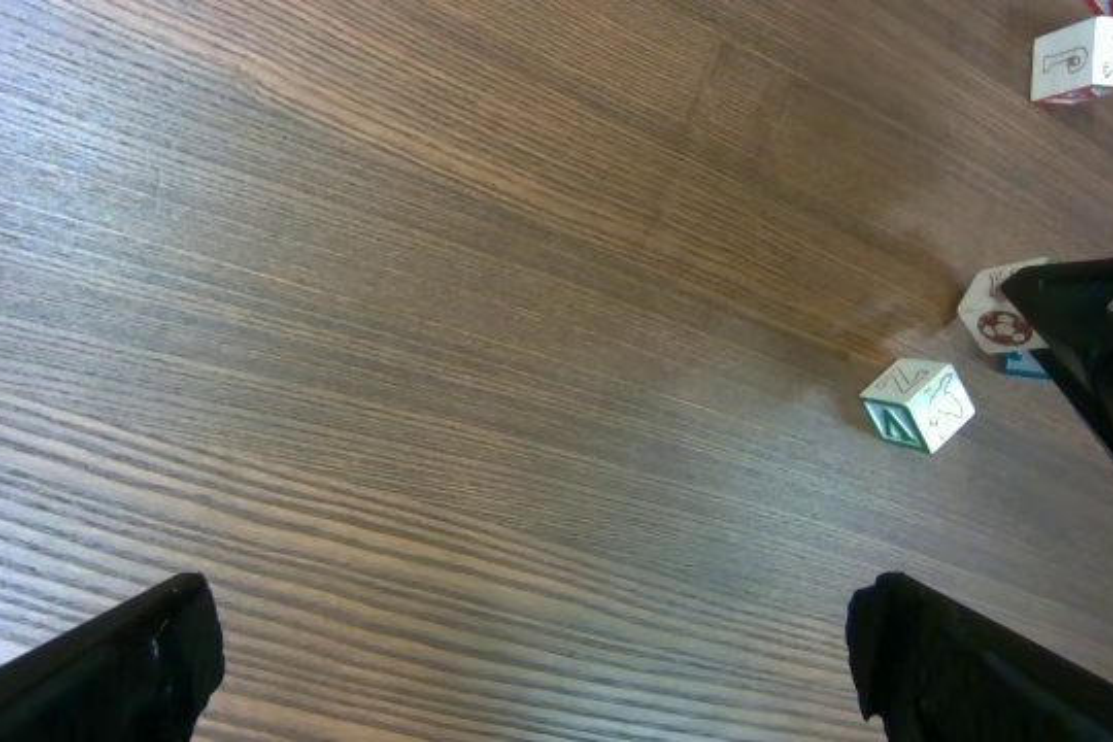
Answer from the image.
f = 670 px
I'm wondering whether the cube seen at <918, 400> is less wide than 22 mm. Answer: no
At what distance from the camera does the cube seen at <918, 400> appear? Use millimetres. Answer: 289 mm
